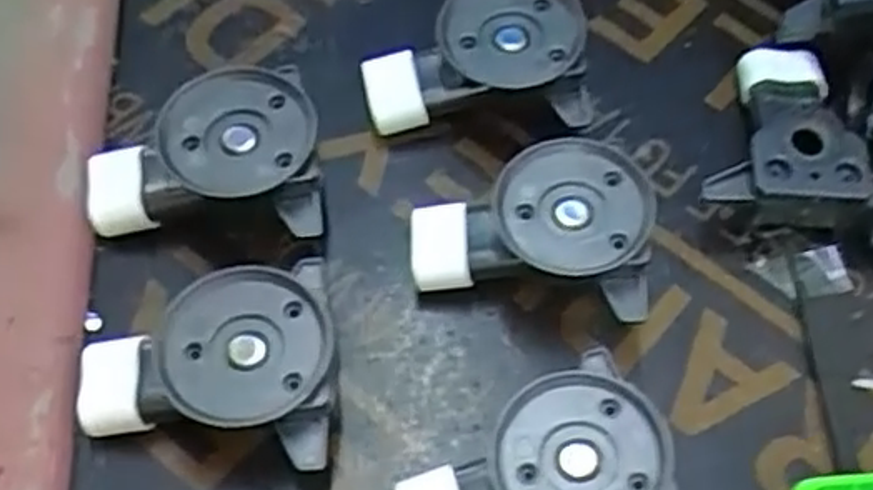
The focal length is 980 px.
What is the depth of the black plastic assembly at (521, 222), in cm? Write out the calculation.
Opposite edges: (408, 225), (654, 225)
Actual span ≈ 6.9 cm
Span in the image = 654 - 408 = 246 px
Distance from the camera = focal length * actual span / span in the image = 980 * 6.9 / 246 = 27.5 cm
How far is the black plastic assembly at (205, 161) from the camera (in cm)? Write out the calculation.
Opposite edges: (86, 165), (319, 165)
Actual span ≈ 6.6 cm
Span in the image = 319 - 86 = 233 px
Distance from the camera = focal length * actual span / span in the image = 980 * 6.6 / 233 = 27.8 cm
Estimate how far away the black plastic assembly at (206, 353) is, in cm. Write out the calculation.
Opposite edges: (80, 367), (338, 367)
Actual span ≈ 6.6 cm
Span in the image = 338 - 80 = 258 px
Distance from the camera = focal length * actual span / span in the image = 980 * 6.6 / 258 = 25.1 cm
